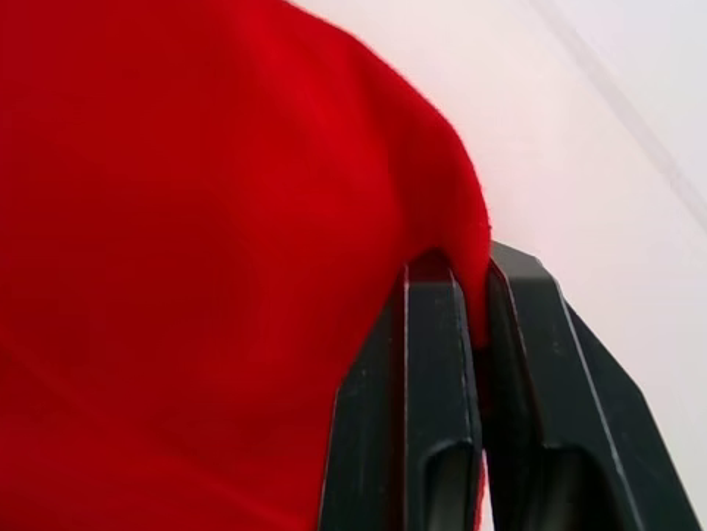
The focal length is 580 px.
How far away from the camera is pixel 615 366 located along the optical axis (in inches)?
2.46

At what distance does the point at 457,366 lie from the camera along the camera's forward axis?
2.44 inches

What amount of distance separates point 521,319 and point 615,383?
1.2 cm

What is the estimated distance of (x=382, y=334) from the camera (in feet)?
0.223

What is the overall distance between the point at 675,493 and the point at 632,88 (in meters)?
0.179

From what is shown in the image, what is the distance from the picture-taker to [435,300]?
0.226 feet

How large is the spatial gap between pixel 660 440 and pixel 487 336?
0.022 metres

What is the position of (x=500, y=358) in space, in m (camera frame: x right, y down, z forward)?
(0.017, 0.011, 0.066)

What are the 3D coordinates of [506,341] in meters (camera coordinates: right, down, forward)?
(0.018, 0.009, 0.066)

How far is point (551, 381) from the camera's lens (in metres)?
0.060

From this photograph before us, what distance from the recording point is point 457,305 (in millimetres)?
68

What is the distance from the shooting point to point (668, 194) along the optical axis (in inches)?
7.36

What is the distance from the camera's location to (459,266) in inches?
3.05

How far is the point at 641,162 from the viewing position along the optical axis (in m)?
0.188

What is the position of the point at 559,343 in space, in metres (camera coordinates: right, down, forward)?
(0.023, 0.009, 0.064)
